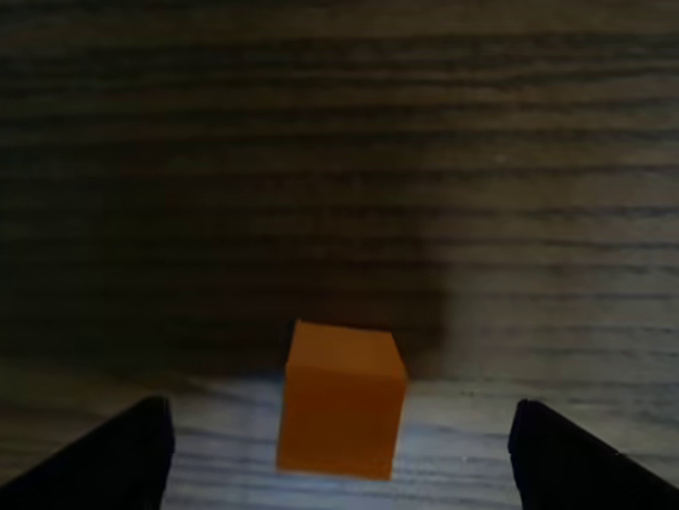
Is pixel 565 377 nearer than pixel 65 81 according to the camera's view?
No

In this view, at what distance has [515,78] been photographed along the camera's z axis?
0.11 m

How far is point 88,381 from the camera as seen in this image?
0.408 ft

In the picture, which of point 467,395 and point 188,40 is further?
point 467,395

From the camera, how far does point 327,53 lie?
111 millimetres

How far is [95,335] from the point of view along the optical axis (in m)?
0.12

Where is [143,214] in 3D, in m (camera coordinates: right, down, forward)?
(-0.050, -0.010, 0.117)

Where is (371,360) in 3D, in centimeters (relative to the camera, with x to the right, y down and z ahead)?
(0.7, 2.4, 10.6)

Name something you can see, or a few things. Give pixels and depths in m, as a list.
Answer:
- orange cube (340,401): 0.100 m

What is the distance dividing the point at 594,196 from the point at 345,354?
77 mm

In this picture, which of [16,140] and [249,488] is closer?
[16,140]

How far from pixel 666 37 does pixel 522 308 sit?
0.08 meters

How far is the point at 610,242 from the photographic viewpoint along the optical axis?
0.12m

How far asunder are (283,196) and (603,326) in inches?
3.79

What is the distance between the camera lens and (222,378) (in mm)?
126

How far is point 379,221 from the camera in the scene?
0.12m

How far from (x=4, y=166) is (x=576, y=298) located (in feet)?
0.50

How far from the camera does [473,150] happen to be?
0.384ft
